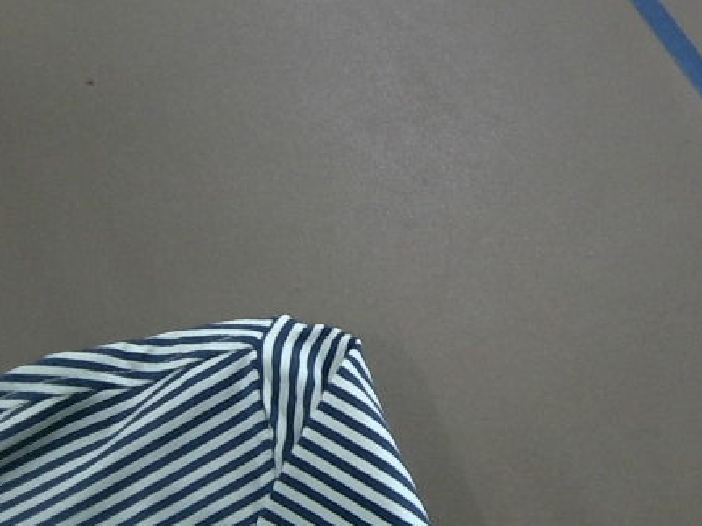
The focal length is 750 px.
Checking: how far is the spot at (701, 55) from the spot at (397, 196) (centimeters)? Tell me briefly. ~13.3 cm
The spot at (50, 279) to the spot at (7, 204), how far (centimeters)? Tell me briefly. roughly 3.9 cm
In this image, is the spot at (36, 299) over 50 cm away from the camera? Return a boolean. False
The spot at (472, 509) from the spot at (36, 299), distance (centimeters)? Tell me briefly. Straight line: 17.5 cm.
